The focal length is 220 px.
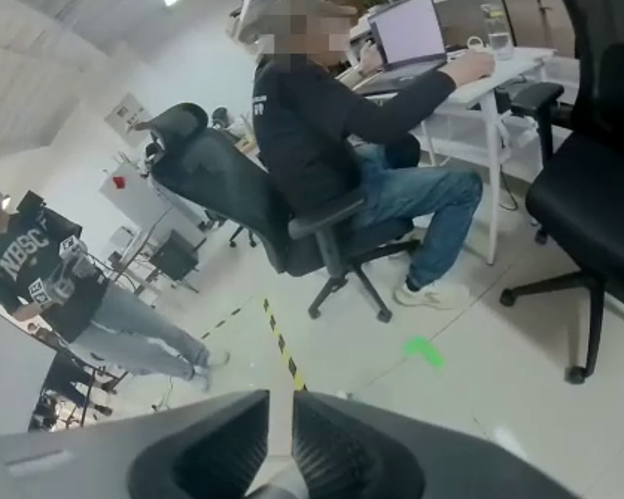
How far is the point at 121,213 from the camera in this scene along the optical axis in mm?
2739

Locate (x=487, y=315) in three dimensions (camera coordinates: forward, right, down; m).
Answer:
(0.800, 0.737, 0.243)

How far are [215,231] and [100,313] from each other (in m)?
2.457

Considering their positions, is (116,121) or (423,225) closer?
(423,225)

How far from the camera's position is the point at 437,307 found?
937 mm

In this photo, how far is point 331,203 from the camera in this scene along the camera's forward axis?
675mm

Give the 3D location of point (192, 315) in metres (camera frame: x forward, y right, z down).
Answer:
(1.930, -1.159, 0.622)

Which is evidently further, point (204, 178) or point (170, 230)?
point (170, 230)

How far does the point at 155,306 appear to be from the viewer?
2613 mm

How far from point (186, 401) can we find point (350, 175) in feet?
5.629

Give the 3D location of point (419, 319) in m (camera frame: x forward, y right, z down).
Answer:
(0.939, 0.486, 0.299)

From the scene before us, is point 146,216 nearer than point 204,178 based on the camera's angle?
No

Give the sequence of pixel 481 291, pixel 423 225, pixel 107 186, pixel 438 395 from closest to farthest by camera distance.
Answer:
pixel 438 395 < pixel 481 291 < pixel 423 225 < pixel 107 186

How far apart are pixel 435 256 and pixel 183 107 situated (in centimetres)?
114.4

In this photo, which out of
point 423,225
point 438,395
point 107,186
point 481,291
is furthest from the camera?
point 107,186

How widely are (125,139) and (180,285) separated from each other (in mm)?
2231

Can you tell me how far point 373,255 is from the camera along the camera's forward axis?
45.95 inches

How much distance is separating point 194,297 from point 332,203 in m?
2.087

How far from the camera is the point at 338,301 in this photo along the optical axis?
1.226 metres

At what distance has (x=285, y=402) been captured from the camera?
94.0cm

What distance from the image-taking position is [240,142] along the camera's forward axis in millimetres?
2452

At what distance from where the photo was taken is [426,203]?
0.706 meters

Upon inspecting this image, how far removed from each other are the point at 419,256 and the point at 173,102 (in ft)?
11.352
